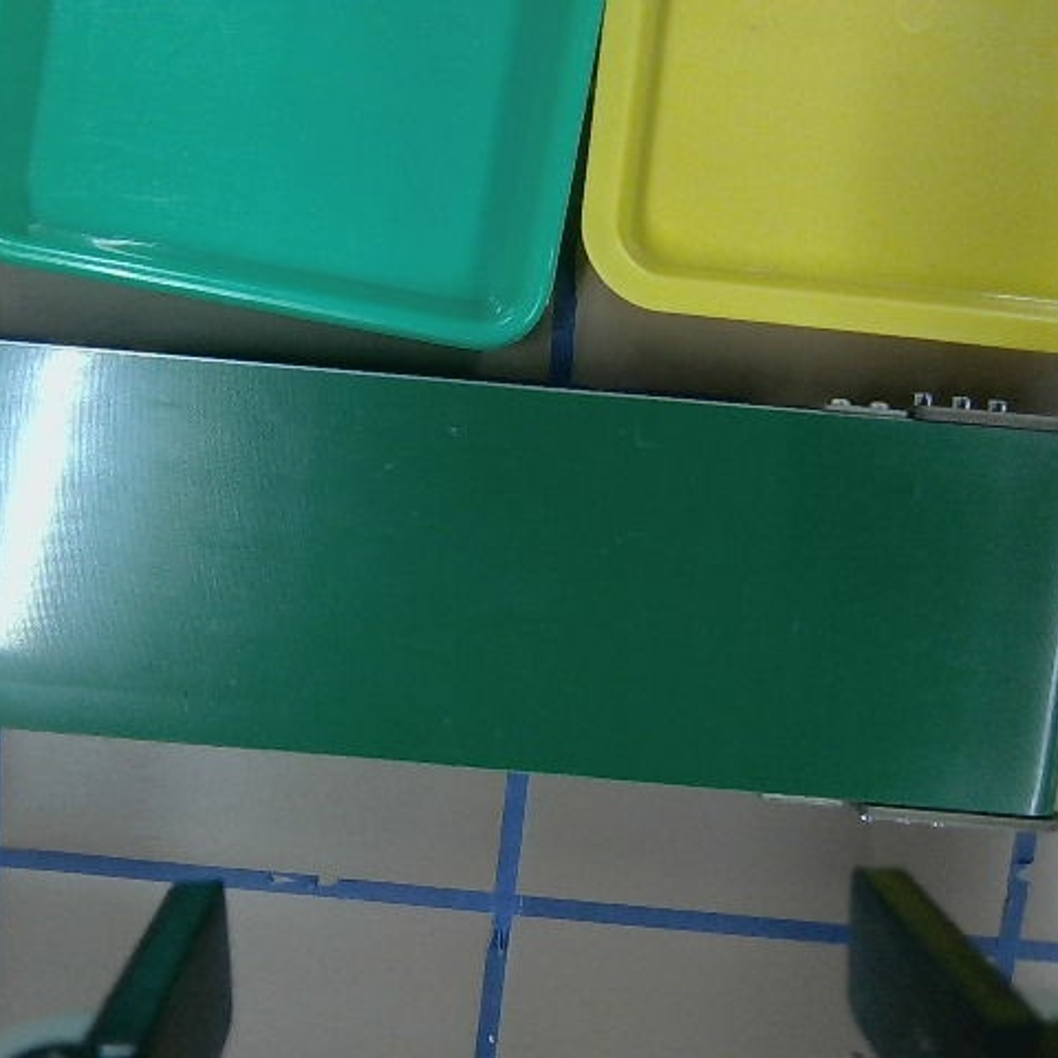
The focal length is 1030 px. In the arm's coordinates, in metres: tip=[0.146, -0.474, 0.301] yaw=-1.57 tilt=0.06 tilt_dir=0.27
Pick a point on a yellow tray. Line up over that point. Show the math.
Yellow tray: at (884, 166)
Spot straight below the gripper: (500, 647)
Offset right in the picture ≈ 0.168 m
Offset up in the picture ≈ 0.192 m
Picture right, in the arm's axes = (cos(yaw), sin(yaw)) = (cos(-1.57), sin(-1.57)) = (0.001, -1.000)
Picture up, in the arm's axes = (-sin(yaw), cos(yaw)) = (1.000, 0.001)
Move = offset right * picture right + offset up * picture up = 0.168 * (0.001, -1.000) + 0.192 * (1.000, 0.001) = (0.192, -0.168) m
Goal = tip + move = (0.146, -0.474) + (0.192, -0.168) = (0.338, -0.642) m
Distance to move = sqrt(0.192^2 + (-0.168)^2) = 0.255 m
Lined up before the move (within 0.02 m)? 0.255 >= 0.02, so no
